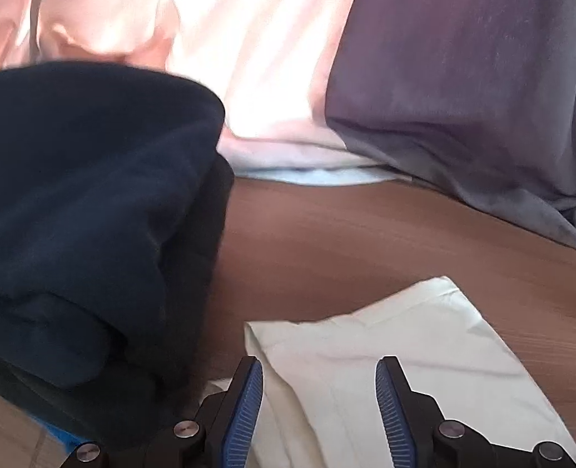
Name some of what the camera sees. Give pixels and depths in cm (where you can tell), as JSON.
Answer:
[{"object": "cream-white pants", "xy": [346, 394]}, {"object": "brown wooden table", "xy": [380, 235], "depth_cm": 32.8}]

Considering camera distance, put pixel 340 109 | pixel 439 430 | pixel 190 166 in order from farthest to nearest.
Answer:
pixel 340 109
pixel 190 166
pixel 439 430

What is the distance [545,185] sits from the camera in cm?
36.5

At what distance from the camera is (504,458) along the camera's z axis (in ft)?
0.17

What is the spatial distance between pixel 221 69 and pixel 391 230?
0.24m

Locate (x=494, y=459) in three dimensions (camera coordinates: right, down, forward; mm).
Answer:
(44, 48, 51)

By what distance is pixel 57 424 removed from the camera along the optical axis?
0.13 meters

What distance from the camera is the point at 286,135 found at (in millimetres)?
380

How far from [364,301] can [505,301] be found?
0.15m

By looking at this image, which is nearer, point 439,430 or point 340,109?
point 439,430

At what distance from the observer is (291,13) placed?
0.26 meters

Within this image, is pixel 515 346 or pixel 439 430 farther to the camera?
pixel 515 346

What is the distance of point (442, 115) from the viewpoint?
31.0 centimetres

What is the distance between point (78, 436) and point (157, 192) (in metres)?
0.13

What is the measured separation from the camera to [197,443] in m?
0.07

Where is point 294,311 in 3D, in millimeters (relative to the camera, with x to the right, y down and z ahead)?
(5, 59, 255)

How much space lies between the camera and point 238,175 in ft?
1.22

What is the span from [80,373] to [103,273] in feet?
0.12
